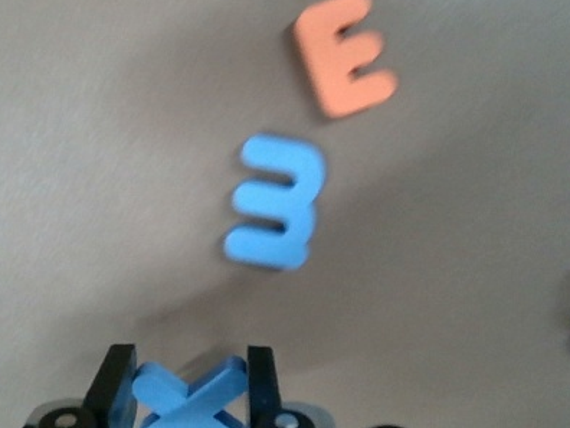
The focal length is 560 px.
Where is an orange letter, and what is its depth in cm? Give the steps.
Location: (333, 58)
Edges: (327, 0), (362, 108)
Apparent size = √((362 - 327)² + (108 - 0)²) = 114 px
Actual size ≈ 3.2 cm
Depth = focal length · actual size / apparent size = 560 · 3.2 / 114 = 15.7 cm
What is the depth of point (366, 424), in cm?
17.9
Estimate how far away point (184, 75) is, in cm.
16.6
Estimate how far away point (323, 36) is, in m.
0.157
